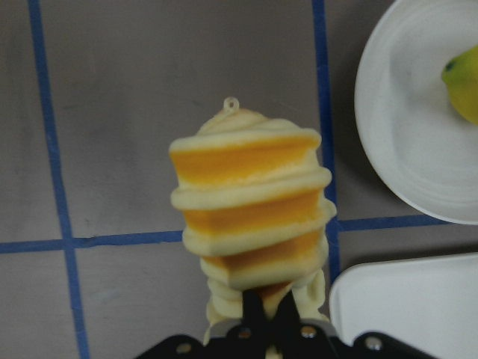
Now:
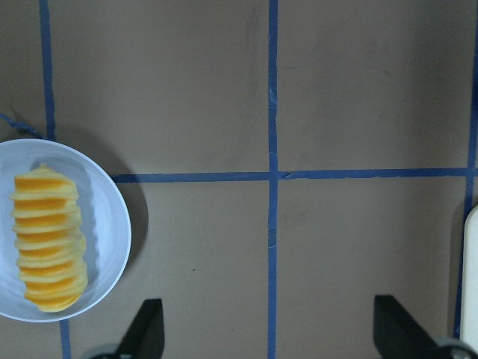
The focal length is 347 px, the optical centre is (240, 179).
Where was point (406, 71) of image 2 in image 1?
[224, 98]
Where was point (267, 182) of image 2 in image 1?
[62, 252]
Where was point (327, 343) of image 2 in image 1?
out of view
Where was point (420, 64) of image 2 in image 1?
[241, 88]
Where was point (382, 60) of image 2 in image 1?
[189, 86]
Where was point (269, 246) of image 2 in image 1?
[77, 330]
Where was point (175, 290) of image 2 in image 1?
out of view
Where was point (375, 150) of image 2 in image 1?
hidden
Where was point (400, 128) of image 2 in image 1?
hidden
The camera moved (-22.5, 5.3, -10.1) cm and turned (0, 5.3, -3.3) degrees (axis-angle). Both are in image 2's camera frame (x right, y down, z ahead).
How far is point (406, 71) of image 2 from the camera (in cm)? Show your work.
Match in image 1: (224, 98)
Lens distortion: small
With the camera's turn undone = (224, 98) rotated by (0, -5.3, 3.3) degrees = (196, 96)
Shift in x = 196 − 406 = -210 px
Pixels from centre = 196 − 240 = -44 px
Depth = (focal length × move right − pixels from centre × move ahead) ÷ shift = (347 × (-22.5) − (-44) × (-10.1)) ÷ (-210) = (-7807.5 − 444.4) ÷ (-210) = -8251.9 ÷ (-210) = 39.3 cm
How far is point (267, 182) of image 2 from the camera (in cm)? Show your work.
Match in image 1: (62, 252)
Lens distortion: small
With the camera's turn undone = (62, 252) rotated by (0, -5.3, 3.3) degrees = (15, 244)
Shift in x = 15 − 267 = -252 px
Pixels from centre = 15 − 240 = -225 px
Depth = (focal length × move right − pixels from centre × move ahead) ÷ shift = (347 × (-22.5) − (-225) × (-10.1)) ÷ (-252) = (-7807.5 − 2272.5) ÷ (-252) = -10080 ÷ (-252) = 40.0 cm
